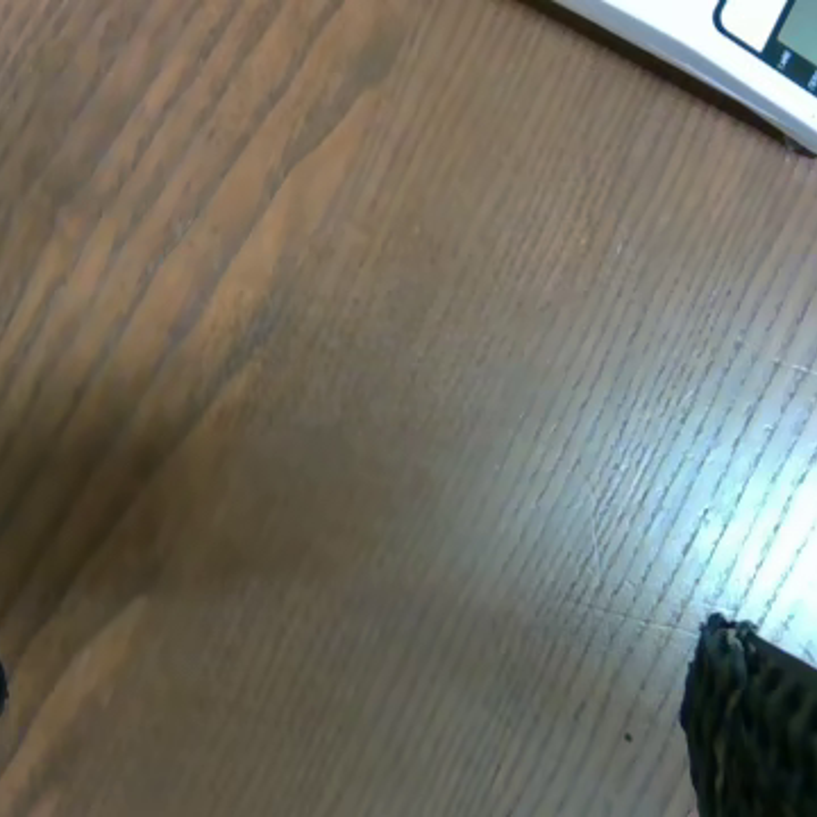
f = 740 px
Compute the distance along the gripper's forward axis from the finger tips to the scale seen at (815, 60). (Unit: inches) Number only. 6.0
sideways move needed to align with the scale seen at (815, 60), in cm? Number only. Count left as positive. -12.9
